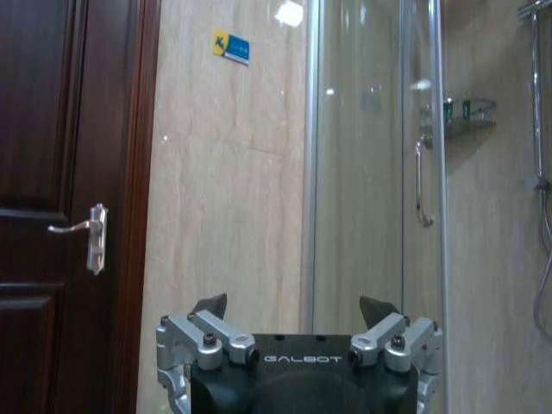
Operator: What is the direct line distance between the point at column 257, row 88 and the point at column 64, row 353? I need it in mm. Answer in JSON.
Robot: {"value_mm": 802}
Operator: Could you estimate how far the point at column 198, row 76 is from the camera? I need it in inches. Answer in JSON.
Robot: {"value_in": 33.8}
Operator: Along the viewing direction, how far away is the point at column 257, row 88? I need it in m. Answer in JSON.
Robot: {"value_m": 0.946}
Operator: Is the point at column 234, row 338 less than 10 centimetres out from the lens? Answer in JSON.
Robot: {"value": false}
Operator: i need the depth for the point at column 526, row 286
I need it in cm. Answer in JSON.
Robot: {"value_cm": 110.9}
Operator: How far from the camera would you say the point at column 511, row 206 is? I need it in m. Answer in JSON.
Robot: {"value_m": 1.176}
